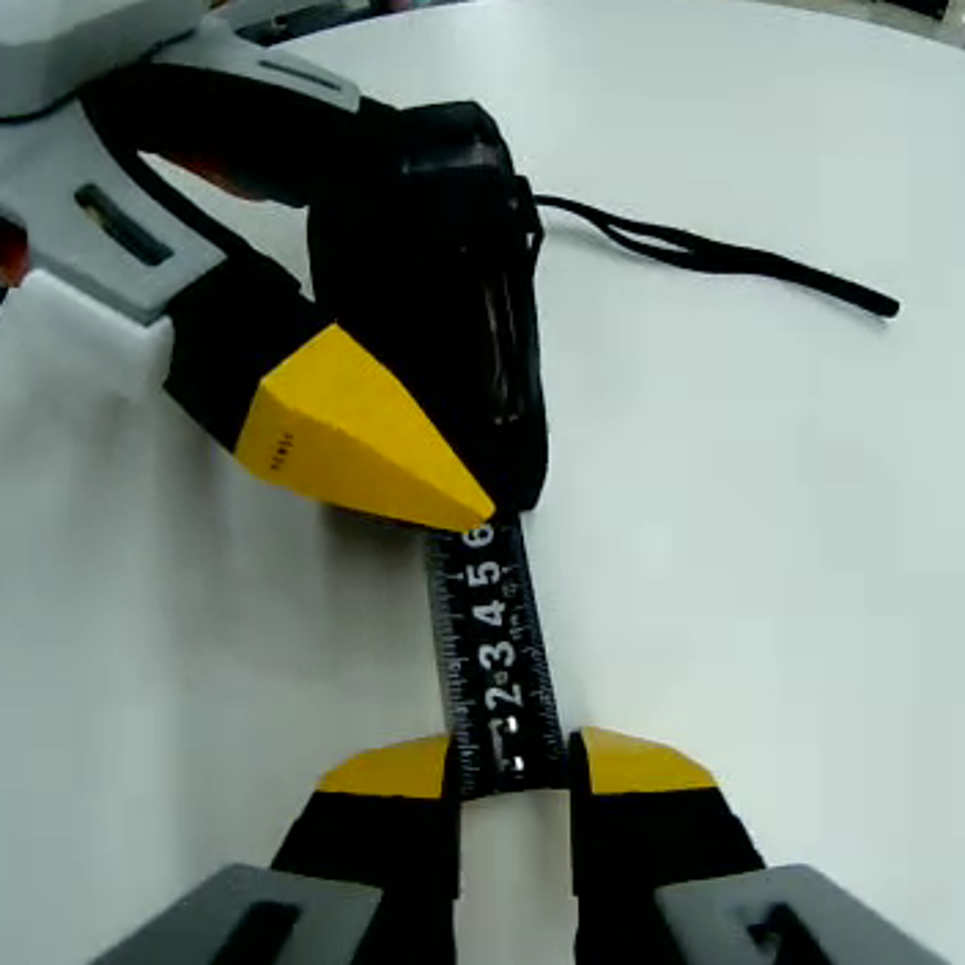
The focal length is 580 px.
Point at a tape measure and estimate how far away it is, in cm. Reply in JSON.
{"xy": [497, 689], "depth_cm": 11.3}
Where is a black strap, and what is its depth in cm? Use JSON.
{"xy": [692, 250], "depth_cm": 19.2}
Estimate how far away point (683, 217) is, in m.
0.21
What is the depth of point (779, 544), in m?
0.14
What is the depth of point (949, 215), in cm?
21.3
